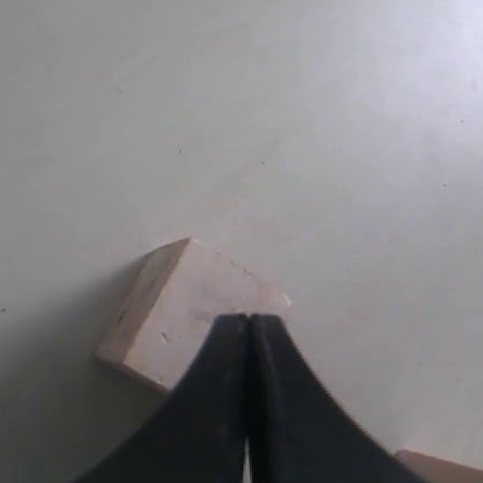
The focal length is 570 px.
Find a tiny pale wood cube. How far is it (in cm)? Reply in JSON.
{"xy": [183, 306], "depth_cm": 16.4}
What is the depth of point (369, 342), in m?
0.238
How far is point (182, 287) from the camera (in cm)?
16.6
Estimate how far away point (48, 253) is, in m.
0.188
